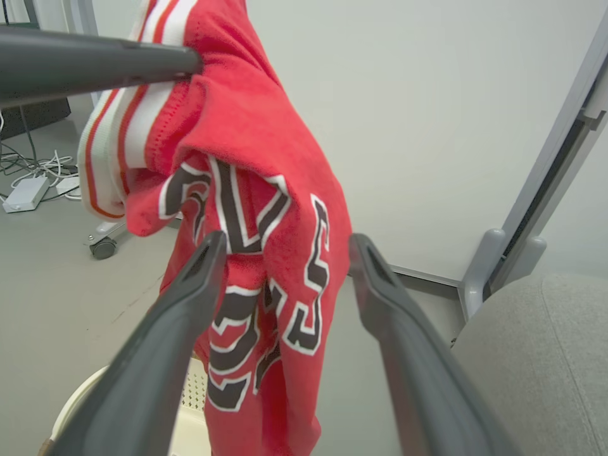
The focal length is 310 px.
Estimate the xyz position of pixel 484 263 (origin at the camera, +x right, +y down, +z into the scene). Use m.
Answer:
(0.414, 0.082, 0.723)

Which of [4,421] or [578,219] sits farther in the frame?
[578,219]

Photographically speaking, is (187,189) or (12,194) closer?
(187,189)

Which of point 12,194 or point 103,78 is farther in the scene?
point 12,194

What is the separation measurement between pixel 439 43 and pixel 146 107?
0.571 meters

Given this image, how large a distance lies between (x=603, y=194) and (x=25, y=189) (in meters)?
1.611

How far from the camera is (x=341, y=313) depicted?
2.457 ft

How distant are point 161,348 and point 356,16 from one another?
0.629 meters

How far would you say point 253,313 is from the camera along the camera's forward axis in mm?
123

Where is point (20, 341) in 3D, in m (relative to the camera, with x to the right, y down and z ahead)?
(-0.597, 0.239, 0.606)

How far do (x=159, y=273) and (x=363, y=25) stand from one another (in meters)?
0.734

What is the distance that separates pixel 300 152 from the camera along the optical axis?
0.114 m

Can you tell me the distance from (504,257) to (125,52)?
0.803m

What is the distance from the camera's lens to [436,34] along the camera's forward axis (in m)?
0.519

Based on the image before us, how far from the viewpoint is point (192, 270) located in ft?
0.294

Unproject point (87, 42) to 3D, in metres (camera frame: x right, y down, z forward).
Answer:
(-0.068, -0.059, 0.091)

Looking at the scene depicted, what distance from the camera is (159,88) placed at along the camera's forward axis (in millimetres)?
114

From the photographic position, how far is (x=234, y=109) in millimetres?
103

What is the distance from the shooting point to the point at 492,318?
0.428 m

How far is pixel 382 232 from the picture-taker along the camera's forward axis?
2.469 feet

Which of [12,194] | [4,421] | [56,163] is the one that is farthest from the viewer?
[56,163]

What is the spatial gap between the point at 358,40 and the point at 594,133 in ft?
1.452

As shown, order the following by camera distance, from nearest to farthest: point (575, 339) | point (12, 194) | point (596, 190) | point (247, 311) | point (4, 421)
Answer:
1. point (247, 311)
2. point (575, 339)
3. point (4, 421)
4. point (596, 190)
5. point (12, 194)
